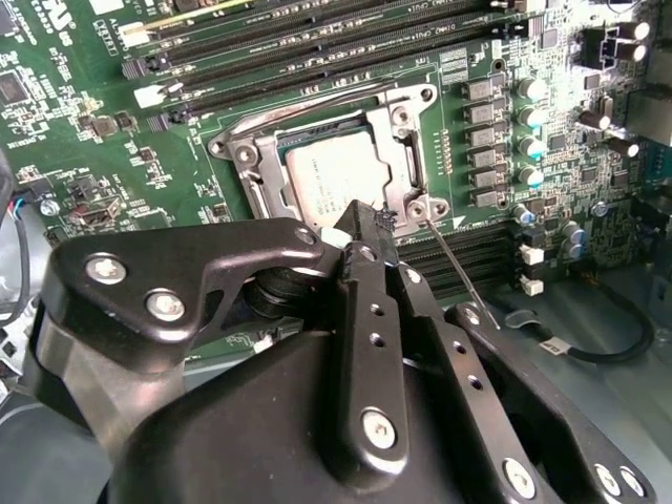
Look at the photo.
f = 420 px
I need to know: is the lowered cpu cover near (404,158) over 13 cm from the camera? Yes
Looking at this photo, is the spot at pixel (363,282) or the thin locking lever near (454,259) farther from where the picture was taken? The thin locking lever near (454,259)
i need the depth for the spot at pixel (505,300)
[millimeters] Around 235 mm
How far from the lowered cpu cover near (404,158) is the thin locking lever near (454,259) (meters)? Around 0.056 m
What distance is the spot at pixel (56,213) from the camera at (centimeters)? Around 19.6 cm
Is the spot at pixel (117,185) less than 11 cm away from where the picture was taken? No
